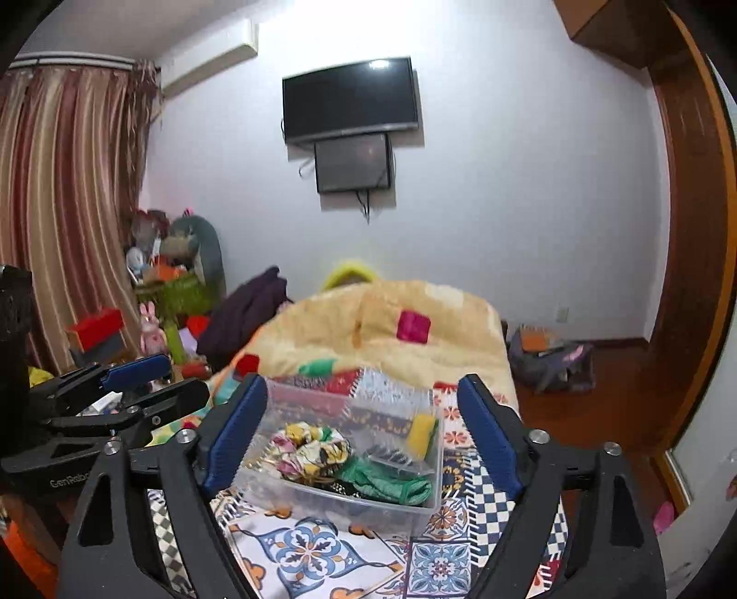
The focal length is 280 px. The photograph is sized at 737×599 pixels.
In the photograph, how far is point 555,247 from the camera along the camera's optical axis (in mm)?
1297

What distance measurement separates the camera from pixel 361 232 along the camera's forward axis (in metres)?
1.520

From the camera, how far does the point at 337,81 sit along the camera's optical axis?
1.157m

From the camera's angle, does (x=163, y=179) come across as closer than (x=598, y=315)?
No

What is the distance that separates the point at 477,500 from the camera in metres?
0.264

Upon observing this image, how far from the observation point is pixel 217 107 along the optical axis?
138.3 centimetres

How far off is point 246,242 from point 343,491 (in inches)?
66.78

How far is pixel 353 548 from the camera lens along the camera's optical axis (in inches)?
8.59

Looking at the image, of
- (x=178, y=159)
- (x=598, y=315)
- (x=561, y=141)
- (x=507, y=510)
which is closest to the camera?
(x=507, y=510)

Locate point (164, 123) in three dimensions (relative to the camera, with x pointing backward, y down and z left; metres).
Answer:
(-1.481, -1.416, 1.520)

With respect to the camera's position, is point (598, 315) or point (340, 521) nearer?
point (340, 521)

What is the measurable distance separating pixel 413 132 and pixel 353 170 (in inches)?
14.99

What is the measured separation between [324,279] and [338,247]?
0.215m

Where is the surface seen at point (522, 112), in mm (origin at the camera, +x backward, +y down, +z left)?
(-1074, -1030, -869)

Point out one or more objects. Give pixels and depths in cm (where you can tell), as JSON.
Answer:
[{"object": "bagged grey scrubber", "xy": [392, 456], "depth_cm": 26.2}, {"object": "dark garment", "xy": [249, 314], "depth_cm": 89.8}, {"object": "yellow sponge", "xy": [423, 430], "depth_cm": 31.2}, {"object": "green cloth", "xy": [392, 482], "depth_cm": 24.0}, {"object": "clear plastic bin", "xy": [415, 502]}, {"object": "floor", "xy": [554, 414], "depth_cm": 100.4}]

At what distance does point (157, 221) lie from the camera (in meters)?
1.582

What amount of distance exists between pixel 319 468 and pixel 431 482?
116 millimetres

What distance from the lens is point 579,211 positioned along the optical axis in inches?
46.63
